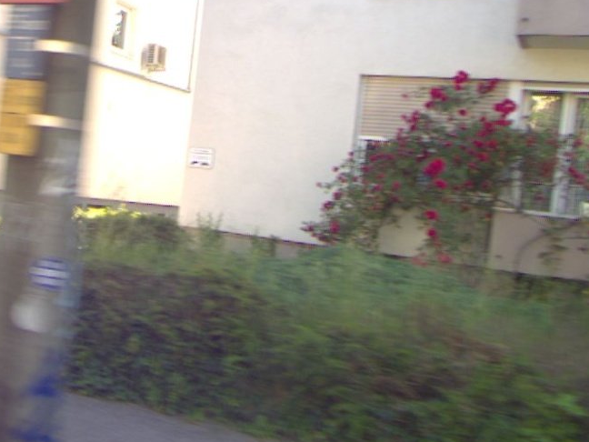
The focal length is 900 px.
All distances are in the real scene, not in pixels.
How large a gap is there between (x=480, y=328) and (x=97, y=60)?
536 cm

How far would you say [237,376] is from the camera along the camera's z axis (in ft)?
19.8

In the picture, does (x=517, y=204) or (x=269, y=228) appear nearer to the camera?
(x=517, y=204)

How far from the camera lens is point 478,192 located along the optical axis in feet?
42.8

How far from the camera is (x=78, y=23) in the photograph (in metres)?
2.43

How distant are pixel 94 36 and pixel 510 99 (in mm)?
10983

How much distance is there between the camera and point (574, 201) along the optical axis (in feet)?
39.3

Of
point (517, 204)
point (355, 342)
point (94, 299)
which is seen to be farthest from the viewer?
point (517, 204)

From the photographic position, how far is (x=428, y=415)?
5837 millimetres

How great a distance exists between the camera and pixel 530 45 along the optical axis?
41.1ft

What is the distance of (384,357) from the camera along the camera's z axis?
6234mm

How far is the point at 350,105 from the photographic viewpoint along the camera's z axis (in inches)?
526

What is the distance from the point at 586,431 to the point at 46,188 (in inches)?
163

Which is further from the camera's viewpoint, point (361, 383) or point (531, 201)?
point (531, 201)

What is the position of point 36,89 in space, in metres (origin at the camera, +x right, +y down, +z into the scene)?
(-0.69, -0.35, 2.37)

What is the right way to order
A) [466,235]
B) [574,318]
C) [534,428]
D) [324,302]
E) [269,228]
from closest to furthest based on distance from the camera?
[534,428] → [324,302] → [574,318] → [466,235] → [269,228]

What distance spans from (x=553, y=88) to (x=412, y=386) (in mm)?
7346

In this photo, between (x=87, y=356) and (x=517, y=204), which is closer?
(x=87, y=356)

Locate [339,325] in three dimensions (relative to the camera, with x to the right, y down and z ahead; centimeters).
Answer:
(29, 71, 672)

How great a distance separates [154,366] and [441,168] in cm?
557

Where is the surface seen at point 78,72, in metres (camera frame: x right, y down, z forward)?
(-0.59, -0.40, 2.44)

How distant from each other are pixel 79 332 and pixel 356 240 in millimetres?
6045

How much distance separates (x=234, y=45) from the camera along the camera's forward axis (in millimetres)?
13887
